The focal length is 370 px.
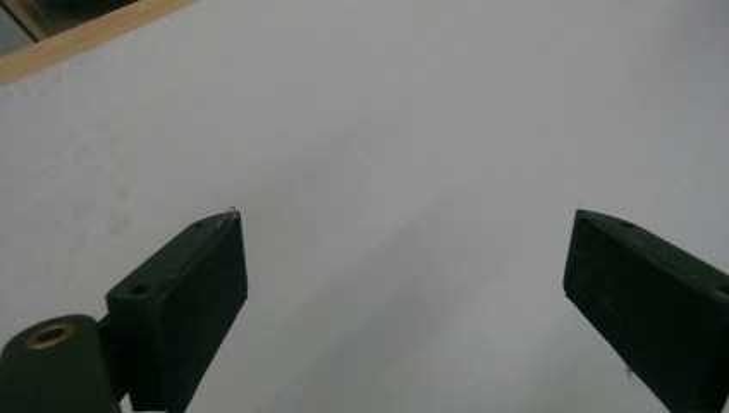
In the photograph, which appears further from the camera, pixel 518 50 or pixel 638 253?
pixel 518 50

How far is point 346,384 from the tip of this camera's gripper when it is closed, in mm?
80

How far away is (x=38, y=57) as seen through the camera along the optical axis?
326 mm

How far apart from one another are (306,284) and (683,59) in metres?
0.283

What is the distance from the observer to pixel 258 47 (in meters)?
0.285

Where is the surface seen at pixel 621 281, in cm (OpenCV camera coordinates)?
(5.4, 1.6, 7.9)

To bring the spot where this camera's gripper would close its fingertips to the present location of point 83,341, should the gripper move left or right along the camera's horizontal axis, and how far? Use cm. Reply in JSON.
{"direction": "left", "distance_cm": 5.5}

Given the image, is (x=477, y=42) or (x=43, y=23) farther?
(x=43, y=23)

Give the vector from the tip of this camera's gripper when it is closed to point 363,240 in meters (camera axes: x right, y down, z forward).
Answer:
(-0.010, 0.010, 0.078)

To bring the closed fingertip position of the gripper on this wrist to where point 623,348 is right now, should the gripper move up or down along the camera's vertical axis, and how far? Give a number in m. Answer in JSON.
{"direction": "down", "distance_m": 0.023}

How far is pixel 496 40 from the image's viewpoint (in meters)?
0.270

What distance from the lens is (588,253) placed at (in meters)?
0.088

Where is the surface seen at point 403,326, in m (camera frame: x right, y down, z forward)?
(0.017, 0.053, 0.167)

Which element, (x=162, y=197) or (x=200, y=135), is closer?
(x=162, y=197)

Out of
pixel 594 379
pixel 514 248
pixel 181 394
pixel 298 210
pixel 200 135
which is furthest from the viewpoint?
pixel 200 135

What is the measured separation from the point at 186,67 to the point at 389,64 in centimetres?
15.1

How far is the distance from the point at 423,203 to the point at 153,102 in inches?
7.93

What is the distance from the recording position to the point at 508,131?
0.732 ft

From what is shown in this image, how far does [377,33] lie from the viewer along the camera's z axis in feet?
0.930

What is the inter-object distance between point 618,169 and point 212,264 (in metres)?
0.214

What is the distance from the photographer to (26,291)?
7.43 inches

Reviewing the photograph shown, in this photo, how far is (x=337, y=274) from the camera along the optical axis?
18.3cm

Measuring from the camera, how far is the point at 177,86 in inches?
10.49

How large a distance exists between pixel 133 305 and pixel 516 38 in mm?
291

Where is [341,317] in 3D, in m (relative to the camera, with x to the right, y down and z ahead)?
(-0.011, 0.051, 0.170)

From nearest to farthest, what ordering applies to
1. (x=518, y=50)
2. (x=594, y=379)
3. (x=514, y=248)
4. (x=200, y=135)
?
(x=594, y=379)
(x=514, y=248)
(x=200, y=135)
(x=518, y=50)

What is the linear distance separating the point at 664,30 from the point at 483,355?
270mm
